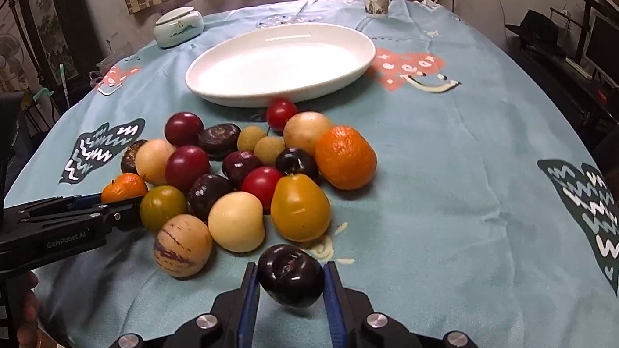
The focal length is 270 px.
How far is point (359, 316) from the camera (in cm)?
8.1
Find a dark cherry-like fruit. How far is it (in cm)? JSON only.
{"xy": [217, 140], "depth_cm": 23.4}
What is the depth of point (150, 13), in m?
1.085
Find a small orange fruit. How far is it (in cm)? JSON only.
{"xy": [346, 160], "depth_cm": 17.5}
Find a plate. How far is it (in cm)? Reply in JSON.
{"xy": [302, 61], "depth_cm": 34.7}
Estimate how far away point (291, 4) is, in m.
0.641
